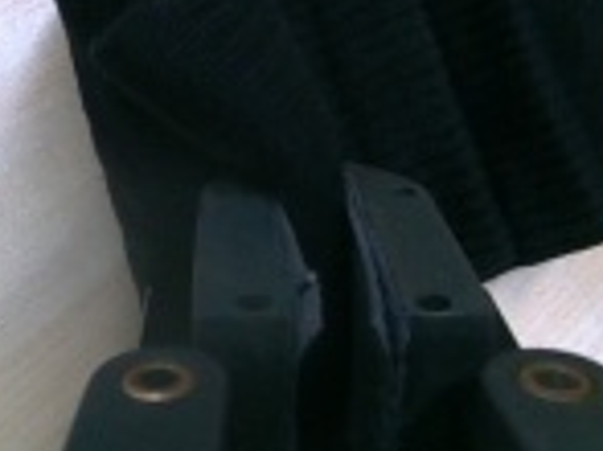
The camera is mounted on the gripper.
Prompt: Estimate the camera's range to the spot at pixel (79,371). Tell me briefly.
Response: About 16 centimetres from the camera.

Prompt: Estimate how far from the lens the spot at pixel (182,444) is. Tell me briefly.
Response: About 6 centimetres from the camera.

Prompt: For this photo, is the spot at pixel (34,125) or the spot at pixel (453,125) closer to the camera? Answer in a sentence.
Response: The closer one is the spot at pixel (453,125).

Prompt: For this image, determine the depth of the spot at pixel (280,120). Tell me briefly.
Response: Roughly 10 centimetres from the viewpoint.

Prompt: I'd like the distance from the camera to the spot at pixel (486,215). Tell me briefly.
Response: Estimated at 13 centimetres.

Prompt: How far is the spot at pixel (531,243) from me, looking through this camera? Answer in a sentence.
Response: I'd estimate 14 centimetres.

Prompt: I'm wondering how far the spot at pixel (79,371) is from the spot at pixel (453,125). Answer in a sentence.
Response: My estimate is 8 centimetres.

Prompt: distance the spot at pixel (34,125) and the spot at pixel (531,243)
Answer in a sentence.
Response: I'd say 9 centimetres.

